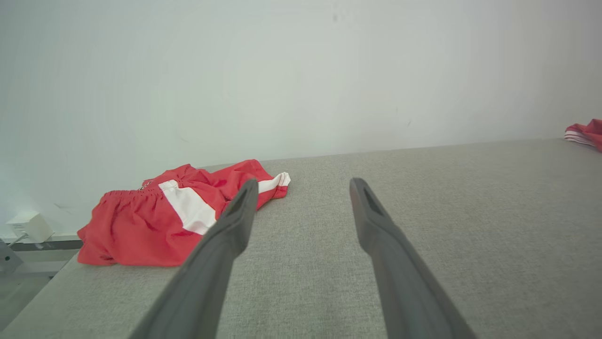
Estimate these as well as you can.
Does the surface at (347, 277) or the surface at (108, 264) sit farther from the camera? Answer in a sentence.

As for the surface at (347, 277) and the surface at (108, 264), the farther away is the surface at (108, 264).

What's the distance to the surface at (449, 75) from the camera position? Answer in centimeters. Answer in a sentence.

The distance from the camera to the surface at (449, 75) is 53.0 centimeters.

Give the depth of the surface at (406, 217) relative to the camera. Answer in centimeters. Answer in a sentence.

The image puts the surface at (406, 217) at a depth of 26.0 centimeters.

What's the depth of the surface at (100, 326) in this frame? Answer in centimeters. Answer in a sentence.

The camera sees the surface at (100, 326) at a depth of 19.2 centimeters.

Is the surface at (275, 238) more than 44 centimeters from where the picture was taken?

no

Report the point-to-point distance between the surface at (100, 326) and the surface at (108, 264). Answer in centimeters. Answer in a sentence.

The estimated distance from the surface at (108, 264) to the surface at (100, 326) is 7.6 centimeters.

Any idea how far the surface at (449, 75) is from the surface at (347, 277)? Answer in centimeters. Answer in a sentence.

Between the surface at (449, 75) and the surface at (347, 277), the distance is 54.2 centimeters.

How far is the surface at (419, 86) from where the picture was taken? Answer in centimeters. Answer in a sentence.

In this image, the depth of the surface at (419, 86) is roughly 54.1 centimeters.

